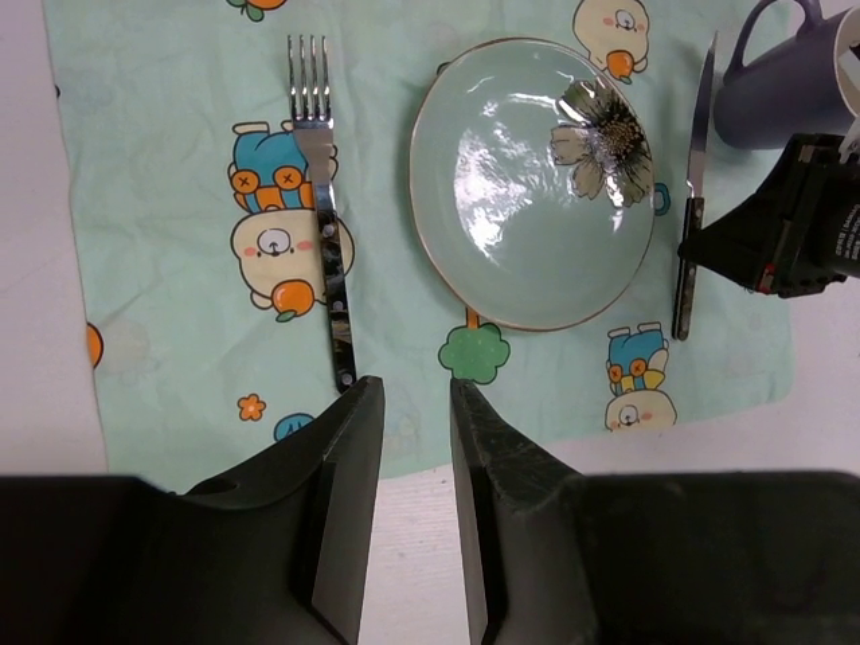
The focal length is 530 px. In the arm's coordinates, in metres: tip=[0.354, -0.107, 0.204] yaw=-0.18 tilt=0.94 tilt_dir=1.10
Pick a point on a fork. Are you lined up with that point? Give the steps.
Fork: at (323, 202)
Going straight down, the gripper lands at: (312, 356)
Offset right in the image ≈ 0.006 m
Offset up in the image ≈ 0.094 m
Image right, in the arm's axes = (cos(yaw), sin(yaw)) = (cos(-0.18), sin(-0.18)) = (0.984, -0.179)
Image up, in the arm's axes = (-sin(yaw), cos(yaw)) = (0.179, 0.984)
Move = offset right × image right + offset up × image up = 0.006 × (0.984, -0.179) + 0.094 × (0.179, 0.984) = (0.023, 0.091) m
Target = tip + move = (0.354, -0.107) + (0.023, 0.091) = (0.377, -0.016) m
Length of the move = √(0.023² + 0.091²) = 0.094 m
Lined up (within 0.02 m)? 0.094 ≥ 0.02, so no
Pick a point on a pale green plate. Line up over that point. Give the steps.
Pale green plate: at (531, 175)
Going straight down, the gripper lands at: (312, 356)
Offset right in the image ≈ 0.152 m
Offset up in the image ≈ 0.124 m
Image right, in the arm's axes = (cos(yaw), sin(yaw)) = (cos(-0.18), sin(-0.18)) = (0.984, -0.179)
Image up, in the arm's axes = (-sin(yaw), cos(yaw)) = (0.179, 0.984)
Move = offset right × image right + offset up × image up = 0.152 × (0.984, -0.179) + 0.124 × (0.179, 0.984) = (0.172, 0.095) m
Target = tip + move = (0.354, -0.107) + (0.172, 0.095) = (0.526, -0.012) m
Length of the move = √(0.172² + 0.095²) = 0.196 m
Lined up to begin with (within 0.02 m)? 0.196 ≥ 0.02, so no
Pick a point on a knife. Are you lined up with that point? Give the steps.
Knife: at (695, 163)
Going straight down, the gripper lands at: (312, 356)
Offset right in the image ≈ 0.313 m
Offset up in the image ≈ 0.151 m
Image right, in the arm's axes = (cos(yaw), sin(yaw)) = (cos(-0.18), sin(-0.18)) = (0.984, -0.179)
Image up, in the arm's axes = (-sin(yaw), cos(yaw)) = (0.179, 0.984)
Move = offset right × image right + offset up × image up = 0.313 × (0.984, -0.179) + 0.151 × (0.179, 0.984) = (0.335, 0.093) m
Target = tip + move = (0.354, -0.107) + (0.335, 0.093) = (0.689, -0.014) m
Length of the move = √(0.335² + 0.093²) = 0.348 m
Lined up (within 0.02 m)? 0.348 ≥ 0.02, so no
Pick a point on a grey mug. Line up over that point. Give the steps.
Grey mug: at (778, 86)
Going straight down, the gripper lands at: (312, 356)
Offset right in the image ≈ 0.329 m
Offset up in the image ≈ 0.192 m
Image right, in the arm's axes = (cos(yaw), sin(yaw)) = (cos(-0.18), sin(-0.18)) = (0.984, -0.179)
Image up, in the arm's axes = (-sin(yaw), cos(yaw)) = (0.179, 0.984)
Move = offset right × image right + offset up × image up = 0.329 × (0.984, -0.179) + 0.192 × (0.179, 0.984) = (0.358, 0.130) m
Target = tip + move = (0.354, -0.107) + (0.358, 0.130) = (0.712, 0.023) m
Length of the move = √(0.358² + 0.130²) = 0.381 m
Lined up to begin with (within 0.02 m)? 0.381 ≥ 0.02, so no
